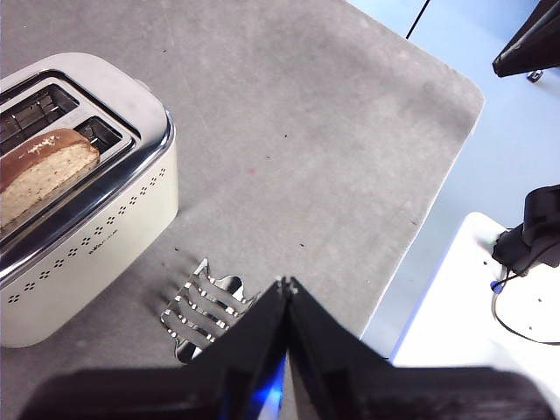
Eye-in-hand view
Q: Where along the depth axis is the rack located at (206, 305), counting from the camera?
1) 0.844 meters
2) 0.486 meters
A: 2
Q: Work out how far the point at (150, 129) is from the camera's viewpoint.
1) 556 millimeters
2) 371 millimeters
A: 2
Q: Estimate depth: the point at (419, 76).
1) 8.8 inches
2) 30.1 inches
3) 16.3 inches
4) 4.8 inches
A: 2
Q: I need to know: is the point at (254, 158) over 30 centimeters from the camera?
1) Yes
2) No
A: 1
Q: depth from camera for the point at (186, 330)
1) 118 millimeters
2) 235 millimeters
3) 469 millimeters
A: 3
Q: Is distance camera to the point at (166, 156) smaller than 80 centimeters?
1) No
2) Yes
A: 2
